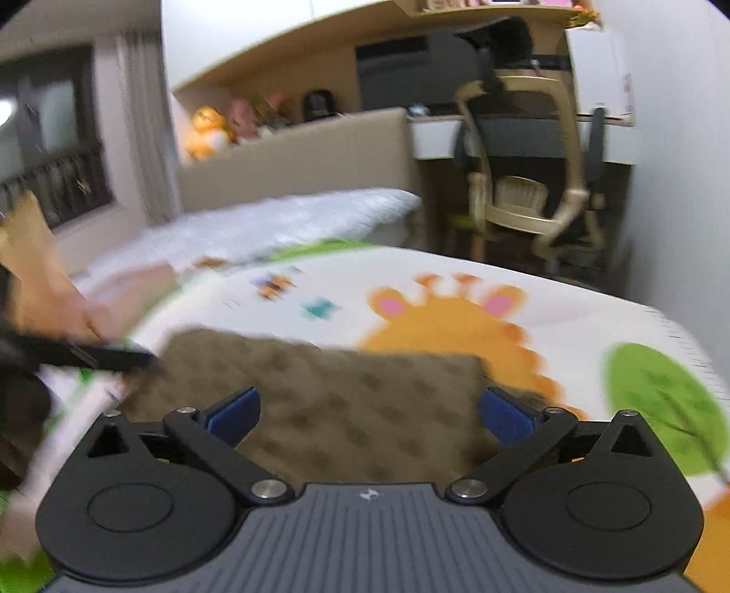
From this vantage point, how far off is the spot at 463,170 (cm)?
121.9 centimetres
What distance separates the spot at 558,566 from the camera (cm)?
3.4 centimetres
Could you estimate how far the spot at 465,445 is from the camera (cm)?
15.7 centimetres
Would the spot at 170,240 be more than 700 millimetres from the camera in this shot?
yes
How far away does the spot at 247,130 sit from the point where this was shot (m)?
1.927 metres
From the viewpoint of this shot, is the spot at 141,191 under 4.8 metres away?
yes
